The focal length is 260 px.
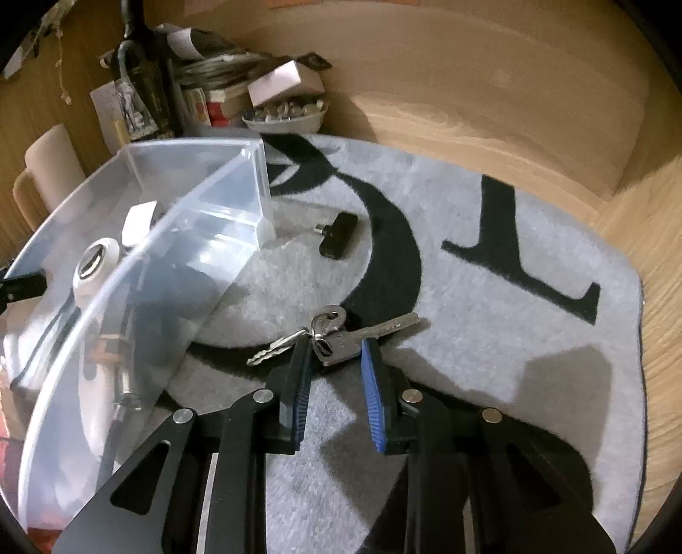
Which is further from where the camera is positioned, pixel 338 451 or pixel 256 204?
pixel 256 204

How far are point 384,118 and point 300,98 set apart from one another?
113 mm

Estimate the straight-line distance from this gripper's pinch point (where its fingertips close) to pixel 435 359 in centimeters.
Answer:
5.6

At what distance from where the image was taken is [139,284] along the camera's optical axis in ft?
0.29

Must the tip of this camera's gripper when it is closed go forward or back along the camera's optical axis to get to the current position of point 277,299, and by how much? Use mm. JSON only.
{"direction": "forward", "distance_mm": 30}

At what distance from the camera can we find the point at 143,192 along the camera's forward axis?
7.83 inches

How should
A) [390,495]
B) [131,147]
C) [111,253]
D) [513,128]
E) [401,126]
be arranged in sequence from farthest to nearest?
[401,126], [513,128], [131,147], [111,253], [390,495]

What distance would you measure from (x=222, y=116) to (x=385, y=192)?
230 mm

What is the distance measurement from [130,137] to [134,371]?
0.978 feet

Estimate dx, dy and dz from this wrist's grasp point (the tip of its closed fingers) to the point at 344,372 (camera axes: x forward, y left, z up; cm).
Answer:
(0.2, -0.4, -0.9)

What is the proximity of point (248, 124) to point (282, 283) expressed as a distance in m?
0.23

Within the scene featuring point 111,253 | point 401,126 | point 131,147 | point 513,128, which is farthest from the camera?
point 401,126

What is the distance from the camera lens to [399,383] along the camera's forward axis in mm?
88

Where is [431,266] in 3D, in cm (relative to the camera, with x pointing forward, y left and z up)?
(17.6, -6.7, 1.2)

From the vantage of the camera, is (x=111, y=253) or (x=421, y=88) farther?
(x=421, y=88)

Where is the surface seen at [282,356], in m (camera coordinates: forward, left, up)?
(0.136, 0.028, -0.039)

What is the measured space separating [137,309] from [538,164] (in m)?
0.41

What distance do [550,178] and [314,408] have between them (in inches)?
14.84

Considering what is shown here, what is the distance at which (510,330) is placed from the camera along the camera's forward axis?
144 mm

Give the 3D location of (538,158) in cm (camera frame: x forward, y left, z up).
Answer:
(23.2, -26.0, 16.1)

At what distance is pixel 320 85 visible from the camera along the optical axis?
0.28 meters

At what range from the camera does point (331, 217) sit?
0.668 feet

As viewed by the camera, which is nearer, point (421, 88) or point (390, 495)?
point (390, 495)

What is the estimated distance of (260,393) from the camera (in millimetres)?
80

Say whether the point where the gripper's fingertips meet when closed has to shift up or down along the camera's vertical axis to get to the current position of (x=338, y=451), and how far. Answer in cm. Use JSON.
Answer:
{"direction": "down", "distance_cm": 4.3}

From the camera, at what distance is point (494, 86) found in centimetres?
19.9

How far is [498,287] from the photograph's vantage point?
0.539ft
